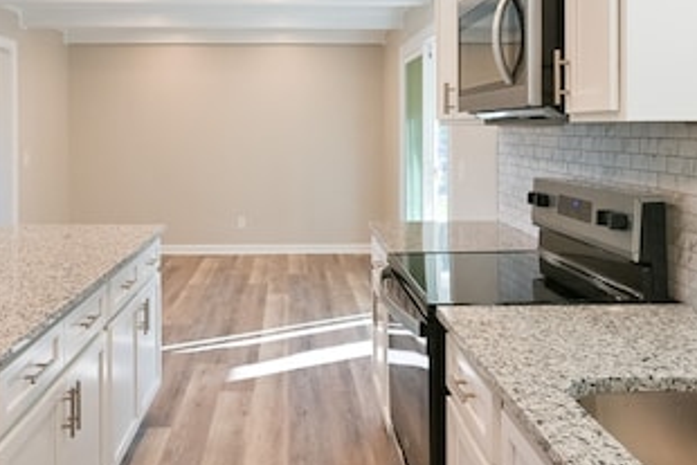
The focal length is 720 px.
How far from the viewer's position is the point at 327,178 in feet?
25.3

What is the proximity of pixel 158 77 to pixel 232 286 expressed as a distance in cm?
268

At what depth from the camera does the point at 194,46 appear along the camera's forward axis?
24.5 ft

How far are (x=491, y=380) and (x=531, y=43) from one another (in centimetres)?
91

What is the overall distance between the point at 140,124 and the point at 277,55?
5.43 ft

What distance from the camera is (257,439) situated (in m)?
3.24

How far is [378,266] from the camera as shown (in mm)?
3138

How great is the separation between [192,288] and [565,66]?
4812 mm

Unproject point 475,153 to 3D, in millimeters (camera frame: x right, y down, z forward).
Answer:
(674, -430, 3854)

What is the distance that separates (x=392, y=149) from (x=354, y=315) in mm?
2399

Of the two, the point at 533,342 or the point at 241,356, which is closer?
the point at 533,342

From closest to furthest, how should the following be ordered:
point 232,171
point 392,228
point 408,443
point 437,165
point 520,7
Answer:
1. point 520,7
2. point 408,443
3. point 392,228
4. point 437,165
5. point 232,171

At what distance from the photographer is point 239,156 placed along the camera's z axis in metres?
7.65

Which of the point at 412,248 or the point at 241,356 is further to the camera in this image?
the point at 241,356

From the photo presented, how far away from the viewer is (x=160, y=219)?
304 inches

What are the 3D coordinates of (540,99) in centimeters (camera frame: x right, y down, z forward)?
(49, -35, 186)

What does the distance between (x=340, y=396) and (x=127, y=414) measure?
121 cm

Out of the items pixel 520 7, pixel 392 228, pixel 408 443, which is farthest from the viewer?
pixel 392 228

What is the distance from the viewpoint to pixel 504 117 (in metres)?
2.42

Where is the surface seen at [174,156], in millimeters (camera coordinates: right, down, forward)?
(-1889, -836, 7619)

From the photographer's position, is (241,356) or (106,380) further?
(241,356)

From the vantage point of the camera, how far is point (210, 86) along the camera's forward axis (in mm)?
7522

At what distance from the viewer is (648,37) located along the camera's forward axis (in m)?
1.51
